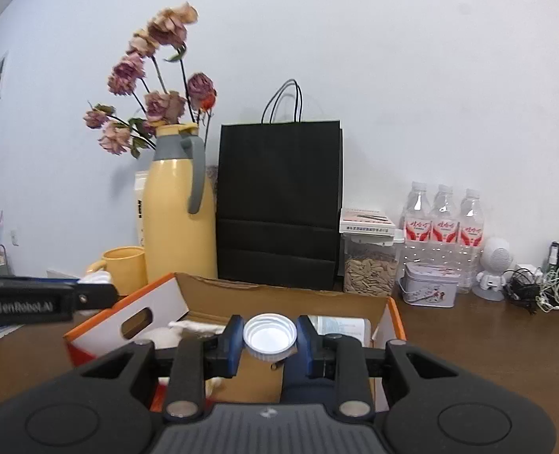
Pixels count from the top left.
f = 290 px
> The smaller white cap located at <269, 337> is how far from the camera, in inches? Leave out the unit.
4.8
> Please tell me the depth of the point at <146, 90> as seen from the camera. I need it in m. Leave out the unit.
0.734
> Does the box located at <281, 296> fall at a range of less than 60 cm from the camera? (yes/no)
yes
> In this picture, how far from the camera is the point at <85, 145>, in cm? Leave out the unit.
84.1
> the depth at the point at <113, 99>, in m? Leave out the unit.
0.776
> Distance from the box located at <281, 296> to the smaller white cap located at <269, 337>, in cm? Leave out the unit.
28.4
